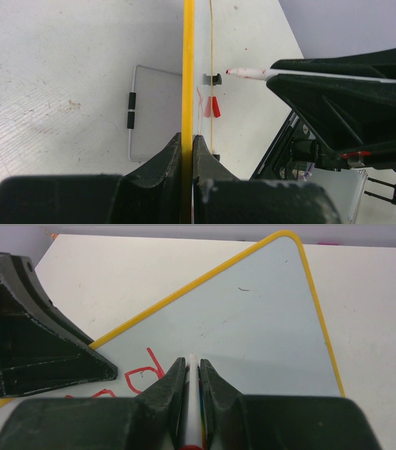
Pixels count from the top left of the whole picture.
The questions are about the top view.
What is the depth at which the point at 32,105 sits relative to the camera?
9.90 inches

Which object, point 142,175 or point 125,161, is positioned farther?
point 125,161

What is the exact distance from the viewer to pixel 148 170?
0.268ft

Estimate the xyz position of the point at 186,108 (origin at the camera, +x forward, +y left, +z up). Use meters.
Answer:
(0.117, 0.006, 0.002)

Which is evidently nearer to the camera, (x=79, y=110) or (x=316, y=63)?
(x=316, y=63)

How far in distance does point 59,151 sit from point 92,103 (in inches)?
2.98

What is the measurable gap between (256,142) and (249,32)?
0.876 ft

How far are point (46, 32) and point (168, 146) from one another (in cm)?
26.6

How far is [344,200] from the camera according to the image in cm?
77.7

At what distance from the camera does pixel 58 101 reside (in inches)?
10.55

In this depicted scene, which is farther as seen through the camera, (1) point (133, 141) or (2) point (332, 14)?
(2) point (332, 14)

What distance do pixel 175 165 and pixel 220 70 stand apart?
37.2 centimetres

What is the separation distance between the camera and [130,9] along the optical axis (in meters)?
0.333

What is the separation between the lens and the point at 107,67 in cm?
30.6

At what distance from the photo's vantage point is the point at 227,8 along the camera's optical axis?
464 mm

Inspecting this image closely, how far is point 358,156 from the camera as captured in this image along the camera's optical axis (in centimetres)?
15.6

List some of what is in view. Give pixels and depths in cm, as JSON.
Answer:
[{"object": "black clip", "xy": [215, 79], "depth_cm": 40.9}, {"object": "red cap", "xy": [215, 106], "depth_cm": 41.9}]

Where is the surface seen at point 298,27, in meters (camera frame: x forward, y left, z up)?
(0.647, -0.313, 0.265)
